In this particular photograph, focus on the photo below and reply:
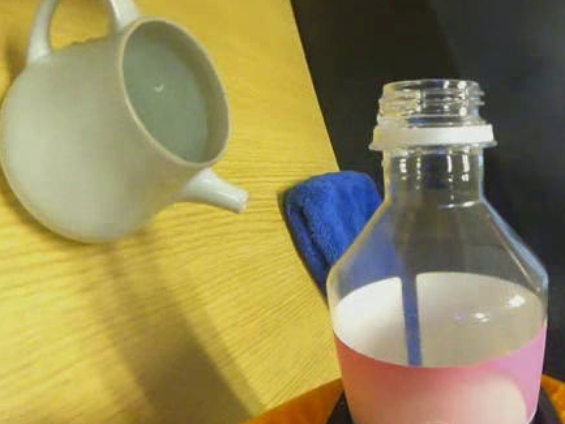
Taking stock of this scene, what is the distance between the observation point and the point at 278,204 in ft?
1.173

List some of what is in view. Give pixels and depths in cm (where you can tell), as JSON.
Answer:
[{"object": "clear water bottle", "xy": [437, 335]}, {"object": "white teapot", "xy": [111, 127], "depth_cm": 12.3}]

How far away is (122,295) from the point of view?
188 millimetres

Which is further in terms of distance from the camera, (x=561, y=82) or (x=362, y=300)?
(x=561, y=82)

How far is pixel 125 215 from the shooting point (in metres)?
0.158

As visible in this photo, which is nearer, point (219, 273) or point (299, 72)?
point (219, 273)

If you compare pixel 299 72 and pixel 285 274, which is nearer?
pixel 285 274

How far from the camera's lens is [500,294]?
83 millimetres

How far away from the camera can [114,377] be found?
161 mm

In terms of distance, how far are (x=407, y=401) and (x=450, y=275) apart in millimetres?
39

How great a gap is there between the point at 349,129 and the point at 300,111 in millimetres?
69

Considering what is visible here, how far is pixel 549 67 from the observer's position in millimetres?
367

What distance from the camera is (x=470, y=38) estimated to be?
402mm

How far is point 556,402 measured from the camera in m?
0.095

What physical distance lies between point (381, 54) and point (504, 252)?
0.435m

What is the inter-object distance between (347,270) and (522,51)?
430mm

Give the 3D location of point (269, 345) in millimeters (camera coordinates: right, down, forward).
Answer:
(-14, 100, 268)

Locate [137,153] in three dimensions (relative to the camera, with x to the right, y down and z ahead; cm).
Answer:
(-4.9, -2.0, 13.0)
